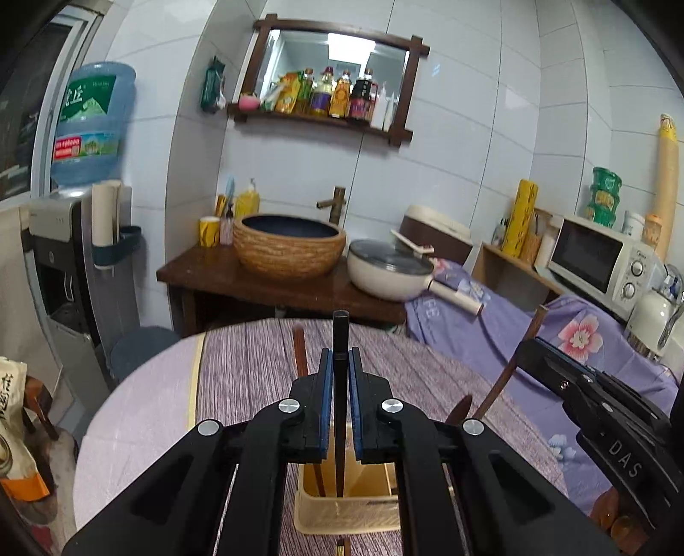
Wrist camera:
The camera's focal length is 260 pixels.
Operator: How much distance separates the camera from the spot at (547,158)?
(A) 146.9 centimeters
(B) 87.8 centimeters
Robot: B
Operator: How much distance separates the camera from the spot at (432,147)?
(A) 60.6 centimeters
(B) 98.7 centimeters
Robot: B
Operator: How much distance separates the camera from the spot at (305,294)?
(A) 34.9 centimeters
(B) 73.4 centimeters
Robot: B
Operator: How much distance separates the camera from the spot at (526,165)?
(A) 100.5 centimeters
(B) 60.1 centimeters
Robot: A
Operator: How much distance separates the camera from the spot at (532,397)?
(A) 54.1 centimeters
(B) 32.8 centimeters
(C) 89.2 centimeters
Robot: A
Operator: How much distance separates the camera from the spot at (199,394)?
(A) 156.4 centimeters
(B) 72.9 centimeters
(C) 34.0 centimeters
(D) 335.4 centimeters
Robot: C
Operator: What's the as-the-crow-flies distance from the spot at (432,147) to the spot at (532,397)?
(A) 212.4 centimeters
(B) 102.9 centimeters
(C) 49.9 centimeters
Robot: B
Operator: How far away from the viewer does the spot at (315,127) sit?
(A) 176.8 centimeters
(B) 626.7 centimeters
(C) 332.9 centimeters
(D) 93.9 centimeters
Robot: D
